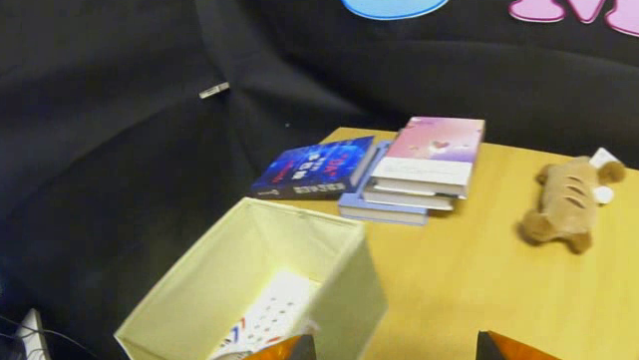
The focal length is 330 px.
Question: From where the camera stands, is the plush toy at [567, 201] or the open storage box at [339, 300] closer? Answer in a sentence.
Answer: Pretty sure it's the open storage box.

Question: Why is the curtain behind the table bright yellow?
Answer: The curtain isn't yellow; it is black.

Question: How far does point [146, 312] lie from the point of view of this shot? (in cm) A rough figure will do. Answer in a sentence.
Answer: It's 32 centimeters away.

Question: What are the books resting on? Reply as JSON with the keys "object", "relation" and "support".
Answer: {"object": "books", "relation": "on", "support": "table"}

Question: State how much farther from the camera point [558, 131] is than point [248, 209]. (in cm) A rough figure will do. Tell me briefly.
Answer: Roughly 16 centimeters farther from the camera.

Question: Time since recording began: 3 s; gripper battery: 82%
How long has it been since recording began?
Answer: 3 s

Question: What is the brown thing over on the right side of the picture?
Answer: It looks like a small brown plush toy.

